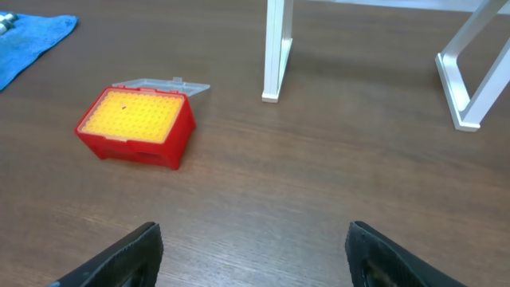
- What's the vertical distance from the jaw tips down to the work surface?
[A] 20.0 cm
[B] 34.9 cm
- [A]
